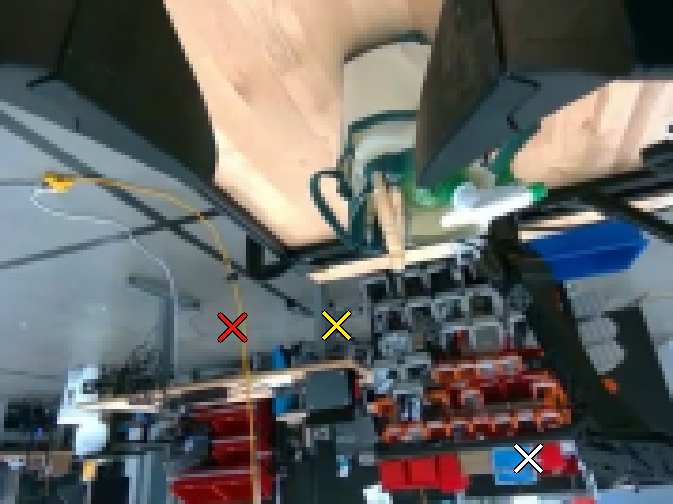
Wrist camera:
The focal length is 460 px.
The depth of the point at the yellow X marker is 4.05 meters.
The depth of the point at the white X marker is 1.99 meters.
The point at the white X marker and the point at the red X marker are 2.89 meters apart.
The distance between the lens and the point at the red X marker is 4.22 meters.
